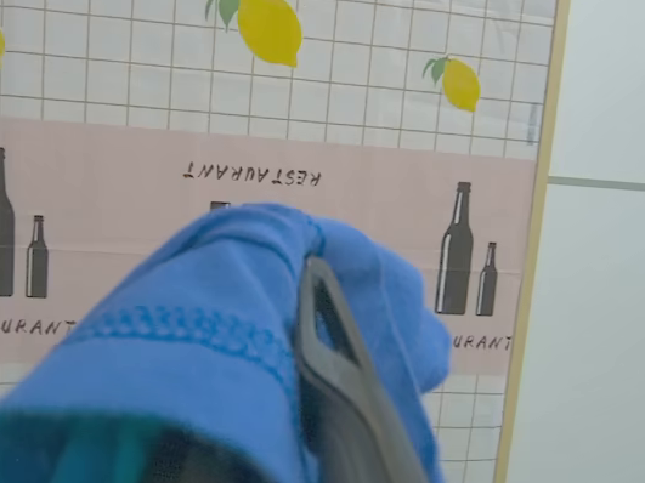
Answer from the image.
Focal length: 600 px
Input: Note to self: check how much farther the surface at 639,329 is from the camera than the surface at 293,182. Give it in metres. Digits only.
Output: 0.397
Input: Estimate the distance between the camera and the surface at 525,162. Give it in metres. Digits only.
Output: 0.834
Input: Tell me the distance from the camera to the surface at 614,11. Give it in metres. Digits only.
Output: 1.038
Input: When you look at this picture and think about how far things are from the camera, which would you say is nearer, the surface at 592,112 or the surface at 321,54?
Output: surface at 321,54
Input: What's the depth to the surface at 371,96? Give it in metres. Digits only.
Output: 0.761
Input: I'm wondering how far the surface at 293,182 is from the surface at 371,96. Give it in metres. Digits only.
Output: 0.147
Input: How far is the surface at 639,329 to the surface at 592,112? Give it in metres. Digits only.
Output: 0.412
